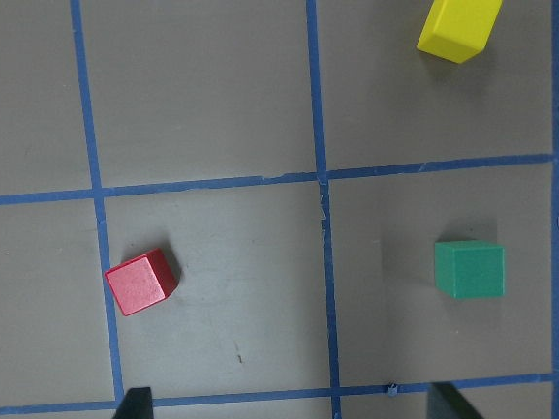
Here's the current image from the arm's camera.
[request] What's the depth to the green block @ (469,270), in inches?
[reply] approx. 16.8 inches
[request] Compute the distance along the gripper's forward axis from the finger tips to the red block @ (140,281). Report lengths in inches.
[reply] approx. 10.9 inches
[request] Must the end effector translate rightward to align with the red block @ (140,281)?
[reply] no
